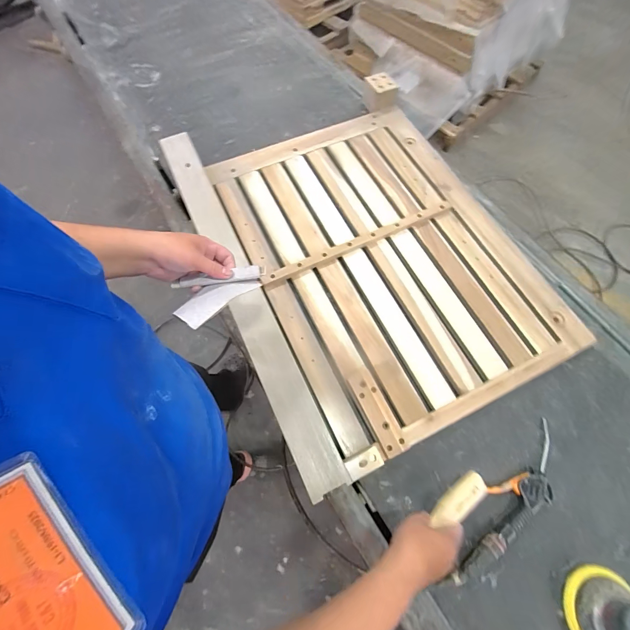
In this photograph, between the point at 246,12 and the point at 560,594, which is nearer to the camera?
the point at 560,594

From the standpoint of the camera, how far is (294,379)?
1.821ft

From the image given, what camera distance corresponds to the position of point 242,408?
126.3cm

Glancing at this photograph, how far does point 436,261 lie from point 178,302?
1043 millimetres

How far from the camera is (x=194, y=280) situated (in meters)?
0.463

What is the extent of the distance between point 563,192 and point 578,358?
1.681m

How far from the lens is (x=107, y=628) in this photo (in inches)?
5.65

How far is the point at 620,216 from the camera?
1.696m

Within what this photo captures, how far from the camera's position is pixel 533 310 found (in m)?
0.674

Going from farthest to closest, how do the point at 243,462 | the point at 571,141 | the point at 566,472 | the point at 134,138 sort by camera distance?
1. the point at 571,141
2. the point at 243,462
3. the point at 134,138
4. the point at 566,472

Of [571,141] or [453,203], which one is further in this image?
[571,141]

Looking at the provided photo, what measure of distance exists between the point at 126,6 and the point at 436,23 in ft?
4.282

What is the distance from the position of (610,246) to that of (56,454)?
2224mm

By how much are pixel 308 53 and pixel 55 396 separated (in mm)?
1220

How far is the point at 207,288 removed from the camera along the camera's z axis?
0.461 meters

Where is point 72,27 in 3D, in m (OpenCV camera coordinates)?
(-0.835, -0.989, 1.123)

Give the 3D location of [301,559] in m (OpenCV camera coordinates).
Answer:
(-0.046, 0.805, 1.073)

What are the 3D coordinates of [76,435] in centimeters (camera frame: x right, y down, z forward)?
(-13.0, 6.6, 17.8)

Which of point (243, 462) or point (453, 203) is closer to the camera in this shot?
point (453, 203)

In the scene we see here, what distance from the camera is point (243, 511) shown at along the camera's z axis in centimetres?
115.4

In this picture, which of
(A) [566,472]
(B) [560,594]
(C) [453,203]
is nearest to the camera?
(B) [560,594]

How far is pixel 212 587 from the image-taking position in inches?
41.42

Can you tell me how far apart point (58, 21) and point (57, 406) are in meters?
1.700
